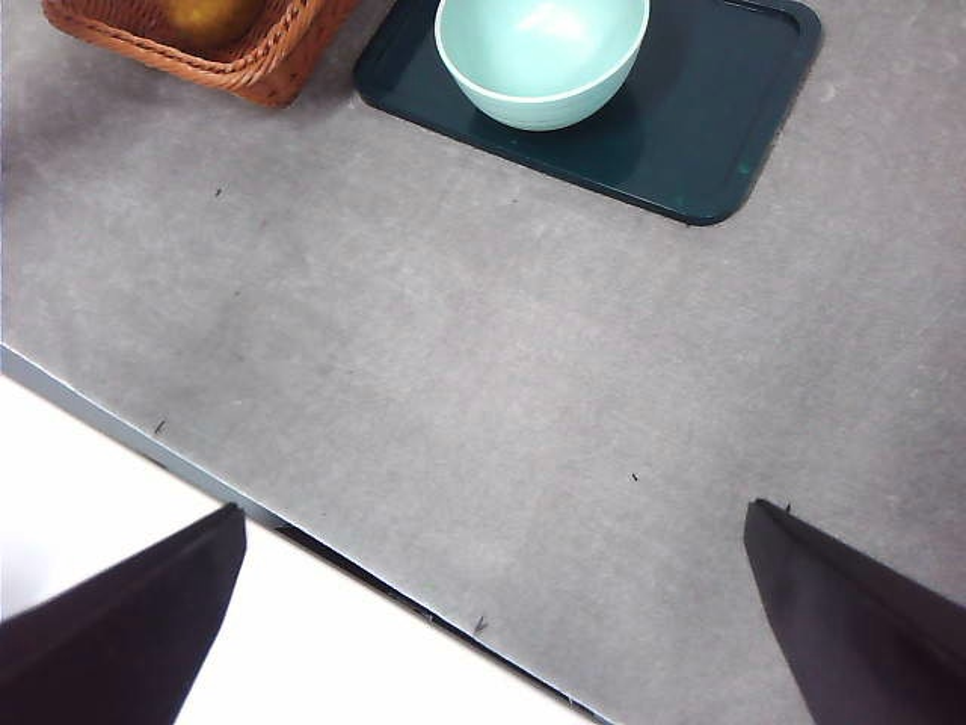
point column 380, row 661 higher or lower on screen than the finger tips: Lower.
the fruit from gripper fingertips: 44.9 cm.
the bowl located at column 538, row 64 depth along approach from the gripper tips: 37.0 cm.
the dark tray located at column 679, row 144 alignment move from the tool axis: Right by 11.0 cm and up by 4.5 cm.
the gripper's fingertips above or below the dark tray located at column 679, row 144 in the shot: Below.
